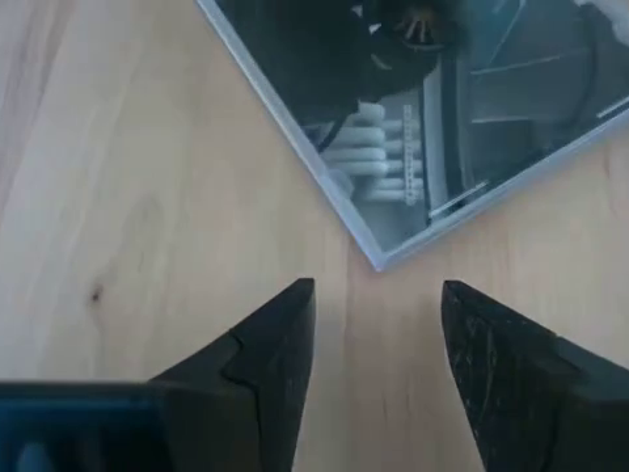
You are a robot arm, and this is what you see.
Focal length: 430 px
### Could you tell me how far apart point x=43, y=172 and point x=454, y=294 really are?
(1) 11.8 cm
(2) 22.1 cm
(1) 11.8 cm

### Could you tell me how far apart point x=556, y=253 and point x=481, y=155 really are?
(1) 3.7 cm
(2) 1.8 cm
(1) 3.7 cm

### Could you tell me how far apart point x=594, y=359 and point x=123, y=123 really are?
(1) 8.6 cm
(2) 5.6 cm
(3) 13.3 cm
(3) 13.3 cm

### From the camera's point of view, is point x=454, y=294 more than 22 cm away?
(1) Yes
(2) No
(2) No

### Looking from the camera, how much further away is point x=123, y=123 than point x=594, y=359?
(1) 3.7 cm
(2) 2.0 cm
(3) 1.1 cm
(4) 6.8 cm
(4) 6.8 cm

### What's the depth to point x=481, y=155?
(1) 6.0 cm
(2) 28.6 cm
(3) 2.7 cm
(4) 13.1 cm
(4) 13.1 cm

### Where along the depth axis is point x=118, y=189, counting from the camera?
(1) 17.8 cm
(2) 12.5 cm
(2) 12.5 cm

